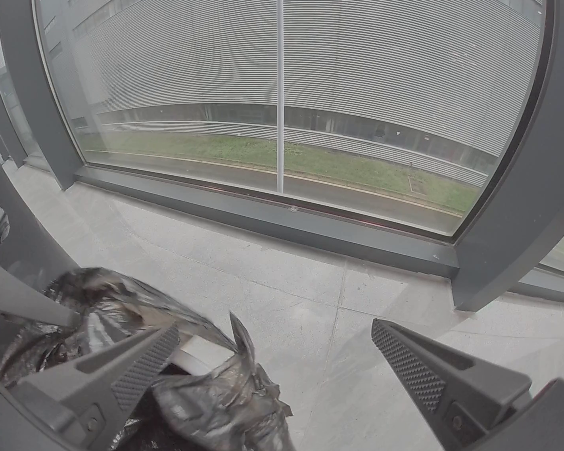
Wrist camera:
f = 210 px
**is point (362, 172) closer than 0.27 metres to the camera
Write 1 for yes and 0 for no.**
0

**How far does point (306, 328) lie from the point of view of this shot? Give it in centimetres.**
Around 34.0 centimetres

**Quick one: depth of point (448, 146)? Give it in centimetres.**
Around 30.6 centimetres

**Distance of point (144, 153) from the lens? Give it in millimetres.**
Around 540 millimetres

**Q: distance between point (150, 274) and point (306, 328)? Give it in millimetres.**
Around 346 millimetres

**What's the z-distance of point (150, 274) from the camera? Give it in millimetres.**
Around 398 millimetres

